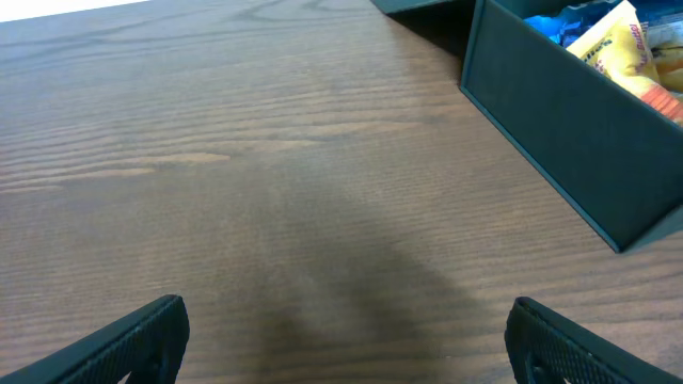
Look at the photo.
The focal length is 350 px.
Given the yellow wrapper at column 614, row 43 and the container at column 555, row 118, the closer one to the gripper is the container.
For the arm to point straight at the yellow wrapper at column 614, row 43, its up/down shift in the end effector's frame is 6.1 cm up.
